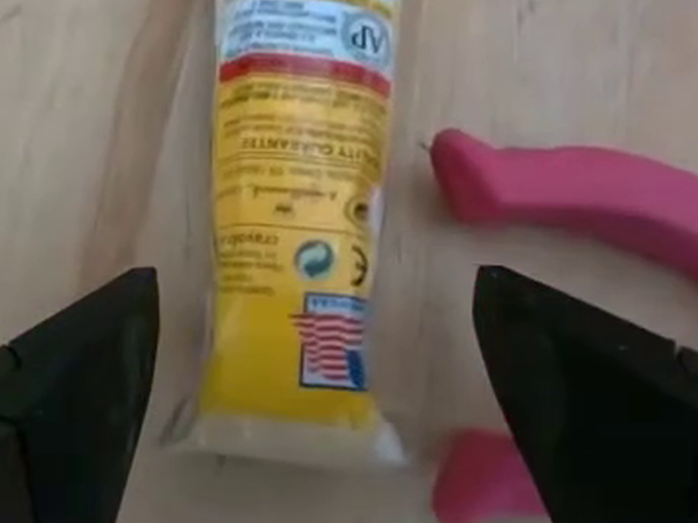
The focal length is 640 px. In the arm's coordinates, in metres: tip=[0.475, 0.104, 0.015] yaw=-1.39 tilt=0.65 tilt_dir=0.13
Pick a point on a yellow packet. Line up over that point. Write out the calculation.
Yellow packet: pixel (295, 199)
Going straight down, the gripper lands at: (316, 293)
Offset right in the image: about -0.006 m
Offset up in the image: about 0.011 m
Image right, in the arm's axes = (cos(yaw), sin(yaw)) = (cos(-1.39), sin(-1.39)) = (0.180, -0.984)
Image up, in the arm's axes = (-sin(yaw), cos(yaw)) = (0.984, 0.180)
Move = offset right * image right + offset up * image up = -0.006 * (0.180, -0.984) + 0.011 * (0.984, 0.180) = (0.010, 0.008) m
Goal = tip + move = (0.475, 0.104) + (0.010, 0.008) = (0.485, 0.112) m
Length of the move = sqrt(0.010^2 + 0.008^2) = 0.013 m
Lined up before the move (within 0.02 m)? 0.013 < 0.02, so yes
